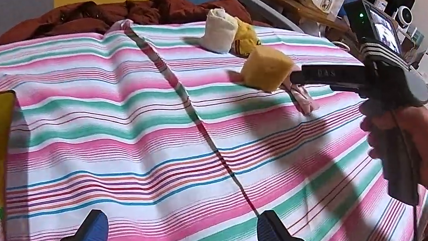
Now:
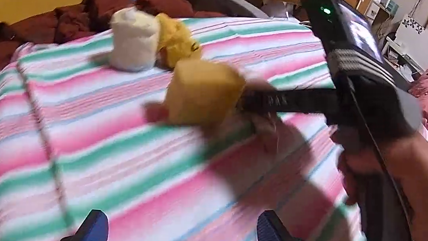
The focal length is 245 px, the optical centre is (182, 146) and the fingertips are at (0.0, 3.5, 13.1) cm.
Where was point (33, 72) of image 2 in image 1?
[146, 37]
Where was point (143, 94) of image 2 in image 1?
[225, 65]
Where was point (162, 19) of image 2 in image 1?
[238, 20]
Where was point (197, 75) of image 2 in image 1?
[270, 54]
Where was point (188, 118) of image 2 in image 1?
[256, 83]
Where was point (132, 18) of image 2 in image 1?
[222, 15]
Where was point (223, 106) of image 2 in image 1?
[280, 77]
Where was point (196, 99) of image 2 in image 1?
[267, 68]
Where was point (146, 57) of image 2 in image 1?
[227, 44]
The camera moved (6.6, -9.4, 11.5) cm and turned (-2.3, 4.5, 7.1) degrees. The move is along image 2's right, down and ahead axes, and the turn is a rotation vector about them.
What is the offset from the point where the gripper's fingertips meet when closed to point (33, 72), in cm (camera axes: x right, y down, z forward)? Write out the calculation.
In image 1: (146, 37)
Lens distortion: too large to triangulate
Depth ≈ 24.0 cm
Right of the camera ≈ -17.5 cm
Down from the camera ≈ -8.7 cm
Offset = (right, down, depth) - fingertips = (-17.5, -8.7, 24.0) - (0.0, 3.5, 13.1) = (-17.5, -12.2, 10.9) cm
Between the fingers? no
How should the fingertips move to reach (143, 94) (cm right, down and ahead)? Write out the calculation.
In image 1: (225, 65)
Lens distortion: too large to triangulate
Depth ≈ 26.2 cm
Right of the camera = (x - centre x) · depth / focal length = (143 - 182) · 26.2 / 245 = -4.2 cm
Down from the camera = (y - centre y) · depth / focal length = (94 - 146) · 26.2 / 245 = -5.6 cm
Offset = (right, down, depth) - fingertips = (-4.2, -5.6, 26.2) - (0.0, 3.5, 13.1) = (-4.2, -9.1, 13.1) cm
Between the fingers? no
